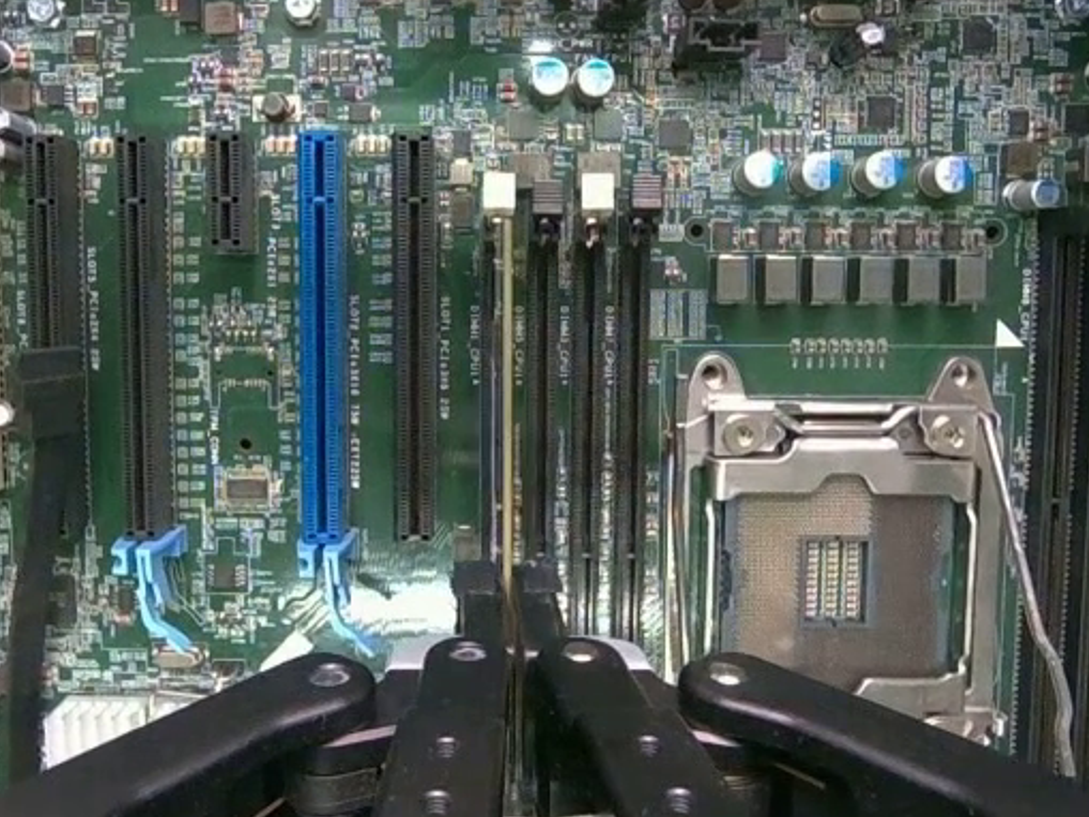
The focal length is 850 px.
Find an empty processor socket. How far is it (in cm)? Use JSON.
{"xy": [844, 555], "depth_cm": 19.0}
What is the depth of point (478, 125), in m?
0.189
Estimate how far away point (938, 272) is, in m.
0.181
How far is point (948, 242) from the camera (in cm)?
18.7
